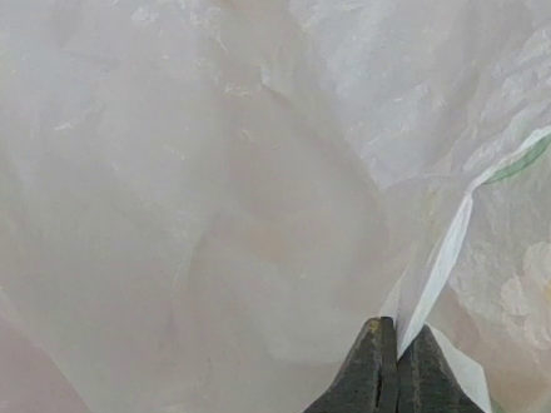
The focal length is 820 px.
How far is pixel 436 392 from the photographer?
0.348 ft

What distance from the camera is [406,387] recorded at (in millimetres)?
108

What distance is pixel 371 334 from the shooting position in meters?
0.133

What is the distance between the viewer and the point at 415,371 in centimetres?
11.6
